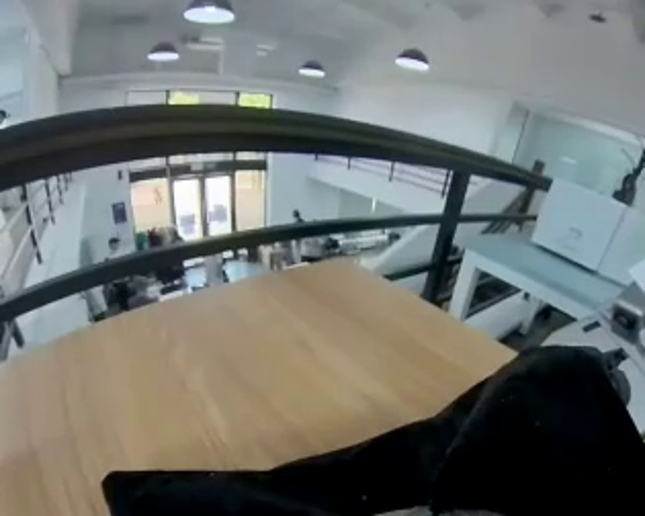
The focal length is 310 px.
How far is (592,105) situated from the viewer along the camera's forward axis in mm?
3492

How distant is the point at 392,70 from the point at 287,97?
6.976 ft

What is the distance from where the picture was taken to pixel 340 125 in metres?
0.656

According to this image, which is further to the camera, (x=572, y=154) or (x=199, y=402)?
(x=572, y=154)

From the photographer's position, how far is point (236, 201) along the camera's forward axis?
7.121 m

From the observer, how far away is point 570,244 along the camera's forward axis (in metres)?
0.864

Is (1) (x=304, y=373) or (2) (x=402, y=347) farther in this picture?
(2) (x=402, y=347)

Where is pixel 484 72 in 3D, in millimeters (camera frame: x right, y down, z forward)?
(2343, -3219, 4594)

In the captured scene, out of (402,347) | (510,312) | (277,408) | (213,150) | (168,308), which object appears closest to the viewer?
(277,408)

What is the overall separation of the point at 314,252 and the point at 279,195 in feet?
5.524

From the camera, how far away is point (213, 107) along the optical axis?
52.0cm

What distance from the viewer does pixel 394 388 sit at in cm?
30.6

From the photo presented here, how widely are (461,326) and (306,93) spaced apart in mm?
7411

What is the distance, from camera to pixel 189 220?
6695 millimetres

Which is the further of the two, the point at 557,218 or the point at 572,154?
the point at 572,154

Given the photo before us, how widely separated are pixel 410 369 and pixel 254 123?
1.542ft

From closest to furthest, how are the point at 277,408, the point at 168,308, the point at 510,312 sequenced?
the point at 277,408 < the point at 168,308 < the point at 510,312

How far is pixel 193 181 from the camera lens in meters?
6.734

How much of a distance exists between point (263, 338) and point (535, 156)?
237.51 inches

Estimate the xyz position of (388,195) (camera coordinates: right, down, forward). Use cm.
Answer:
(119.0, -121.6, 602.4)

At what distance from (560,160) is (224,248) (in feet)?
19.199

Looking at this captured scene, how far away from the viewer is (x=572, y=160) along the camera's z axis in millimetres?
4271

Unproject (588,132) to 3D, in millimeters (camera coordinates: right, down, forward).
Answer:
(4047, -2445, 3991)
